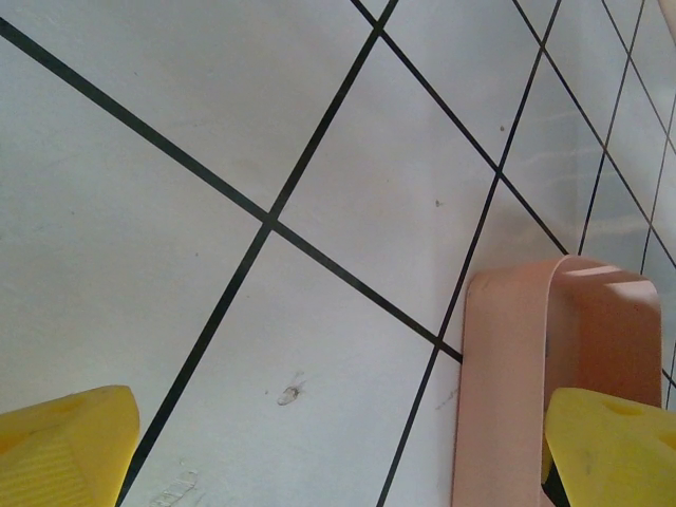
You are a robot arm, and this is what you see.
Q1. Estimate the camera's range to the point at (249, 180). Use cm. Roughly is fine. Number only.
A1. 14

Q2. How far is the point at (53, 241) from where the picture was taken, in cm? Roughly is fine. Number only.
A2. 11

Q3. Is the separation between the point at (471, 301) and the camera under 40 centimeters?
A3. Yes.

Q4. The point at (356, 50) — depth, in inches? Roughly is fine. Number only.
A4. 7

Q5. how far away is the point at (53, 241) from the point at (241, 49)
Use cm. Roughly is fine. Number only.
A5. 8

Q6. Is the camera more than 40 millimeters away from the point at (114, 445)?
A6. Yes.

